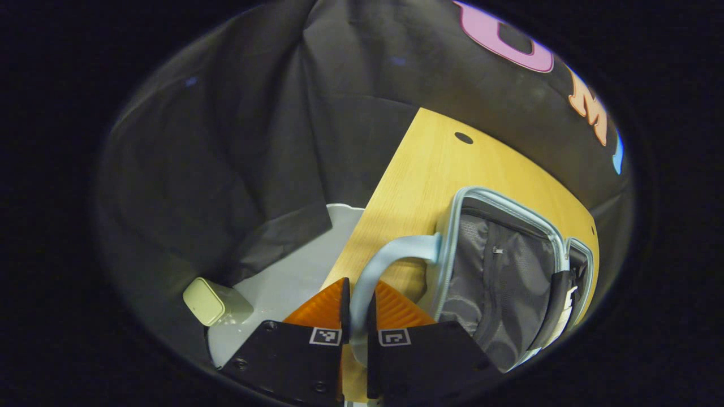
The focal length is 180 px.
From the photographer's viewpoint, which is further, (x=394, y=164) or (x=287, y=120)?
(x=287, y=120)

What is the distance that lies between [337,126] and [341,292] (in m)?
0.603

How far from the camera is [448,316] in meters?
0.129

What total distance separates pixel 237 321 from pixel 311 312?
78.0 centimetres

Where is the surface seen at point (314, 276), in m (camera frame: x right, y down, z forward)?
(-0.215, 0.351, 0.743)

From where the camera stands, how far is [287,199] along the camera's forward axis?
26.74 inches

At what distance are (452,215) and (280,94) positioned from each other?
518 mm

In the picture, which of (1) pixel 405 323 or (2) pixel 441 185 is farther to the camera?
(2) pixel 441 185

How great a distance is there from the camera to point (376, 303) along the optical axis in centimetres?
10.0

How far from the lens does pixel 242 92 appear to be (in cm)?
27.5

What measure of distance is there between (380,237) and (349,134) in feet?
1.710

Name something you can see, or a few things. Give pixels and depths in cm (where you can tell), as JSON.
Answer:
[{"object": "white floor", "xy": [294, 271], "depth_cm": 74.0}, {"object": "lid", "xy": [498, 282], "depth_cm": 14.8}, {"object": "small pale box", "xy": [206, 299]}]

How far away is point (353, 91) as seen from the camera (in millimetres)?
446

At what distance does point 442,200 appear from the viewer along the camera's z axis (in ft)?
0.819

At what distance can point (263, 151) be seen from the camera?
1.518 ft

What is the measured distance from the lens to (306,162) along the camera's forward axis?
61.7cm

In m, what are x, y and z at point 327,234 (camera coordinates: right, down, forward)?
(-0.172, 0.150, 0.875)

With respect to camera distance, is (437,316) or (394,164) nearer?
(437,316)
